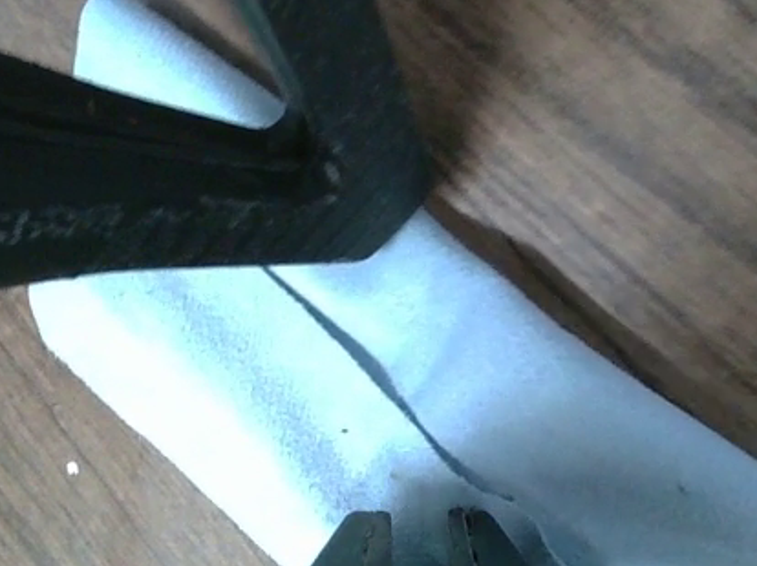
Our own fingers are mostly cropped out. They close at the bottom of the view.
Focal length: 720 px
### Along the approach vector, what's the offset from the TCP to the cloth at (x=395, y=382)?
Around 11 mm.

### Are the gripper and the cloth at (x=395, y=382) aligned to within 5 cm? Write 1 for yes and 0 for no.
1

